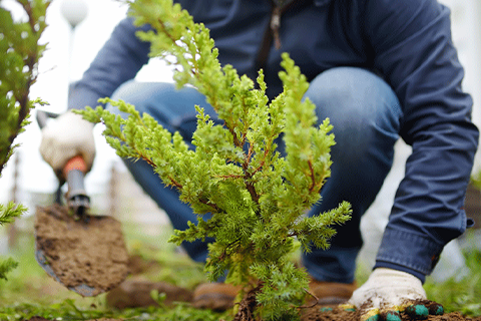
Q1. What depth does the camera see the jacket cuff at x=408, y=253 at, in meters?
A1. Looks like 0.771m.

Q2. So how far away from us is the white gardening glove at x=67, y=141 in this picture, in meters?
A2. 0.861m or so.

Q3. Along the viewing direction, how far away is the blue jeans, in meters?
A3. Around 0.843m.

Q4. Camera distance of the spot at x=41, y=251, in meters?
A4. It's about 0.822m away.

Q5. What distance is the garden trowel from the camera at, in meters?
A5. It's about 0.892m away.

